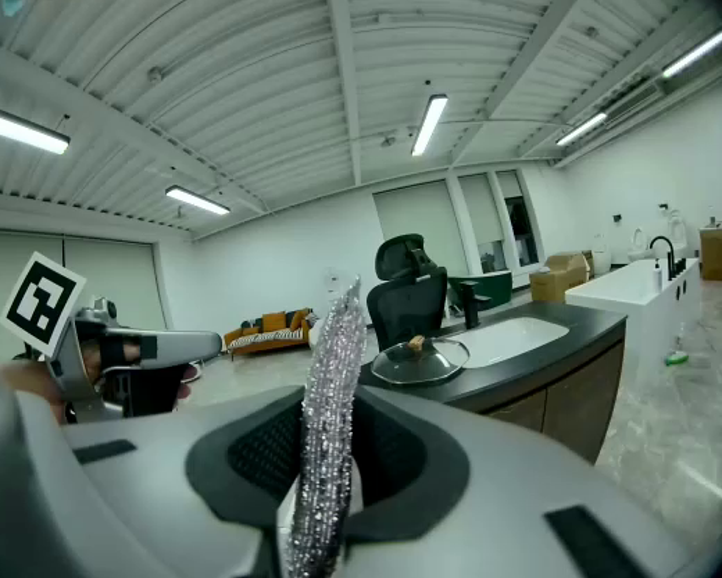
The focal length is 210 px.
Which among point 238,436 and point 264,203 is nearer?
point 238,436

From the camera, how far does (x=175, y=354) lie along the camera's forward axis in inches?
4.96

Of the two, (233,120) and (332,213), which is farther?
(332,213)

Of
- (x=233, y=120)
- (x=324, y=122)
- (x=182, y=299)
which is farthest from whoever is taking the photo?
(x=182, y=299)

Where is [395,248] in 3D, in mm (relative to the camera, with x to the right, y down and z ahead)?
(156, -186, 943)

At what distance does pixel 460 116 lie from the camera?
2330 millimetres

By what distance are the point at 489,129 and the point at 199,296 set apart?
6.336m

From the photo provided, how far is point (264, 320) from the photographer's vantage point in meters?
3.726

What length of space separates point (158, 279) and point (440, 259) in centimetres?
550.4

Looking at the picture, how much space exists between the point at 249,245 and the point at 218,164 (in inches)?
74.26

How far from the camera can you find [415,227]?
396.3 centimetres

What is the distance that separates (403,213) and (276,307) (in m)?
3.091

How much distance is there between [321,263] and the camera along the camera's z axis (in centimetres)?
386.7

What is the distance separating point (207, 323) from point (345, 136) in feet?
14.517

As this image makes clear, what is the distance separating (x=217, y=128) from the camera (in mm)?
1533

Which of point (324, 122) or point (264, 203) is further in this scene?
point (264, 203)

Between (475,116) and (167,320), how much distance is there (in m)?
6.186

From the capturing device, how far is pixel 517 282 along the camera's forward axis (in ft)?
12.797

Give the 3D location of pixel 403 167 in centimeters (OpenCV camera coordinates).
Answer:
(83.6, -227.7, 361.5)

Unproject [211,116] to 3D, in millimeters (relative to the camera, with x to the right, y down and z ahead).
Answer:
(-1387, -1677, 1350)

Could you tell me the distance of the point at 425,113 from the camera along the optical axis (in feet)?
6.068

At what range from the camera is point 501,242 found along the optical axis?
404.3 cm

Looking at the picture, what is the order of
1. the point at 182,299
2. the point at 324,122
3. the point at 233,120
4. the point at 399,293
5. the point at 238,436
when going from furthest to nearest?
the point at 182,299 > the point at 324,122 > the point at 233,120 > the point at 399,293 > the point at 238,436
